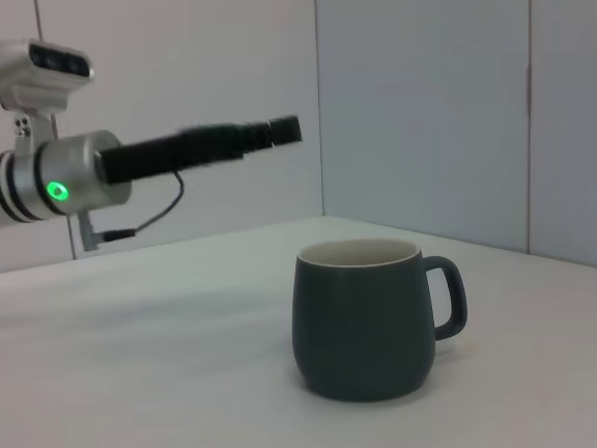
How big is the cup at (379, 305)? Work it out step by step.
True size ~ 11.3 cm
Edge pixels: (379, 239), (379, 400)
Apparent size = 400 - 239 = 161 px
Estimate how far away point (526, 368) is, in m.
0.427
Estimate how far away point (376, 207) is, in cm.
94.9
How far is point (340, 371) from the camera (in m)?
0.393
